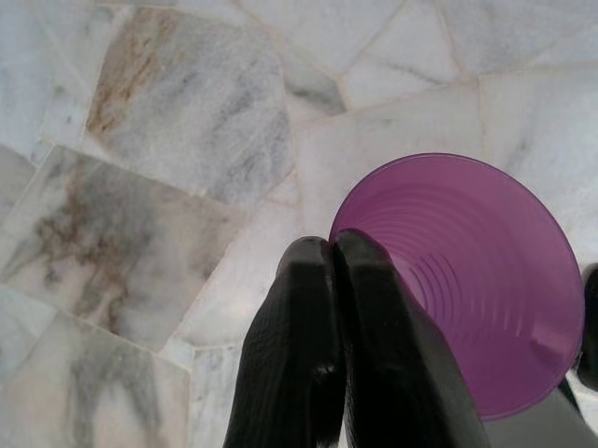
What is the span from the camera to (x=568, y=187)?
61.0cm

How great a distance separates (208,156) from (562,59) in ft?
2.088

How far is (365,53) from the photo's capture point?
0.663m

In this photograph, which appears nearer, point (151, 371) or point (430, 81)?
point (430, 81)

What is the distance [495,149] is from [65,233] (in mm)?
867

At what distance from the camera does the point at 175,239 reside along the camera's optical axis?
2.413 ft

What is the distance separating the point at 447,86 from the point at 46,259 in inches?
34.85

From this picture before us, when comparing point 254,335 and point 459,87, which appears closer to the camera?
point 254,335

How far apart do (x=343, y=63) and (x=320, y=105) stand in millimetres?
85

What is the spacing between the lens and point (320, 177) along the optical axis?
0.679 meters

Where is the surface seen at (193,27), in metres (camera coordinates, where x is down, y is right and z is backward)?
(-0.387, -0.222, -0.739)

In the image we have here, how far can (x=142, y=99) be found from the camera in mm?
766

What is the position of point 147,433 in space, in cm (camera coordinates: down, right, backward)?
(43.2, -32.2, -75.1)

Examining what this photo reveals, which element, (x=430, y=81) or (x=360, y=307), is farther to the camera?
(x=430, y=81)

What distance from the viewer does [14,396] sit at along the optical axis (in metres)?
0.821

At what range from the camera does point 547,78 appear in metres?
0.615

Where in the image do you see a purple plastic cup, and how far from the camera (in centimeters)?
(486, 279), 13.9 centimeters

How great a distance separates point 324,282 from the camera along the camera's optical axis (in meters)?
0.068
